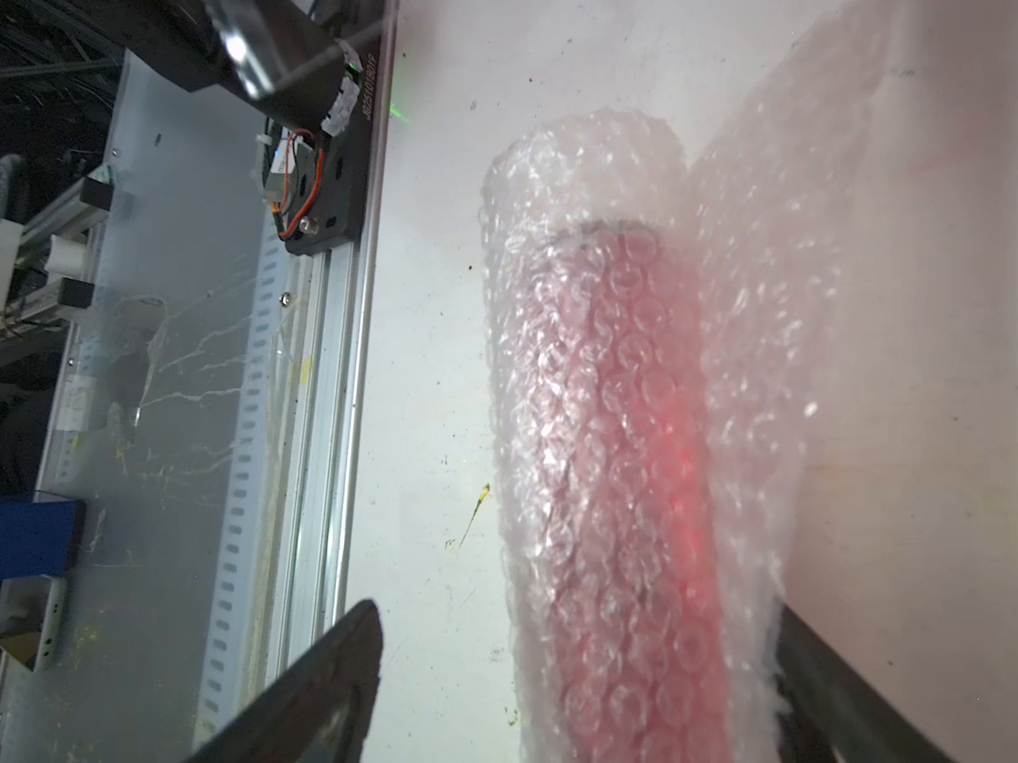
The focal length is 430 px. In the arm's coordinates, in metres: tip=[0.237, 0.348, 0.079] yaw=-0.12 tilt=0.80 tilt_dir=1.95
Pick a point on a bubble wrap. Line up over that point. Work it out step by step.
Bubble wrap: pixel (615, 286)
Going straight down, the gripper lands at: (599, 609)
Offset right in the picture: about 0.005 m
Offset up in the picture: about 0.078 m
Picture right, in the arm's axes = (cos(yaw), sin(yaw)) = (cos(-0.12), sin(-0.12)) = (0.993, -0.120)
Picture up, in the arm's axes = (-sin(yaw), cos(yaw)) = (0.120, 0.993)
Move = offset right * picture right + offset up * picture up = 0.005 * (0.993, -0.120) + 0.078 * (0.120, 0.993) = (0.014, 0.077) m
Target = tip + move = (0.237, 0.348) + (0.014, 0.077) = (0.251, 0.425) m
Length of the move = sqrt(0.014^2 + 0.077^2) = 0.078 m
Already lined up (within 0.02 m)? 0.078 >= 0.02, so no
